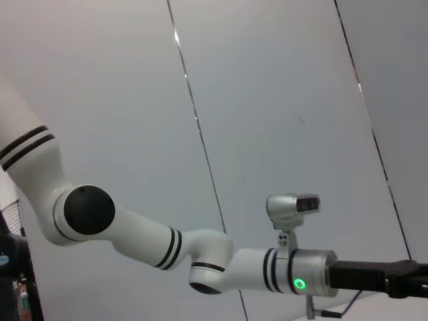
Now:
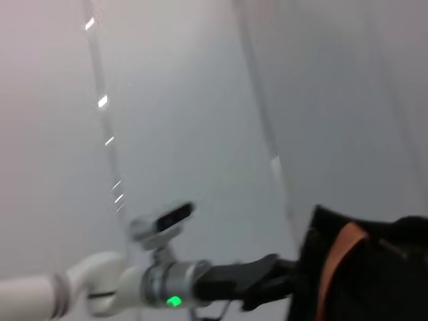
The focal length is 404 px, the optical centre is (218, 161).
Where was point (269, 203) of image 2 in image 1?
[348, 134]
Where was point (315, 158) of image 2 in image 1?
[402, 83]
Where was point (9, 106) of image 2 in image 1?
[88, 47]
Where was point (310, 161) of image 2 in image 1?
[396, 87]
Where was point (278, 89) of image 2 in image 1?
[360, 8]
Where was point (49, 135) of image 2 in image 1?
[127, 74]
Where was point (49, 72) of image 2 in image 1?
[121, 10]
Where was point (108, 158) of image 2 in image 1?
[183, 94]
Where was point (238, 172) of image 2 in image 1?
[315, 103]
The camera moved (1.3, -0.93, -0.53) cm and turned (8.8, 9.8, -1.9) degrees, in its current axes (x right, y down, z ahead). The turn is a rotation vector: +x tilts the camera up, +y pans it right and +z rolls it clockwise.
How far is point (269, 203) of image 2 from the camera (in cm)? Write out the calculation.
In image 1: (348, 134)
Lens distortion: small
Without the rotation = (348, 134) rotated by (-8.8, -9.8, 1.9) degrees = (275, 199)
Shift in x = 275 - 269 = 6 px, too small to triangulate
Depth by eye: about 98.9 cm
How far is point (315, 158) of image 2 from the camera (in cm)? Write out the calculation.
In image 1: (402, 83)
Lens distortion: small
Without the rotation = (402, 83) rotated by (-8.8, -9.8, 1.9) degrees = (323, 153)
Shift in x = 323 - 315 = 8 px, too small to triangulate
Depth by eye: about 90.2 cm
